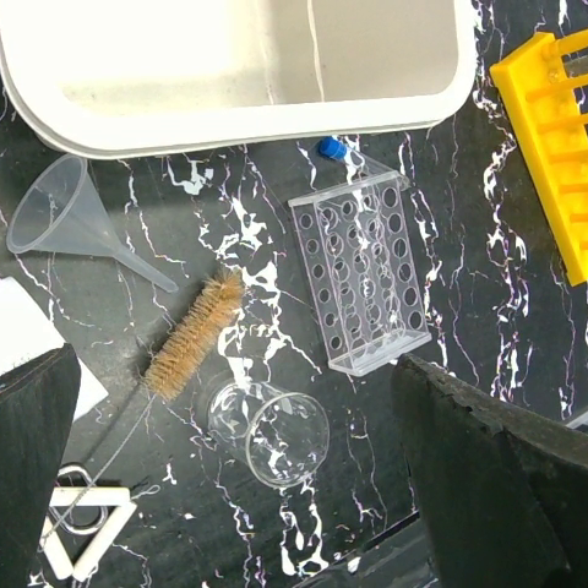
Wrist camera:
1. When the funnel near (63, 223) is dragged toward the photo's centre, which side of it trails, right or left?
left
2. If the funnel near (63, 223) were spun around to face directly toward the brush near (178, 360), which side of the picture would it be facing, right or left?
right
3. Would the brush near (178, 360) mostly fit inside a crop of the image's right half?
no
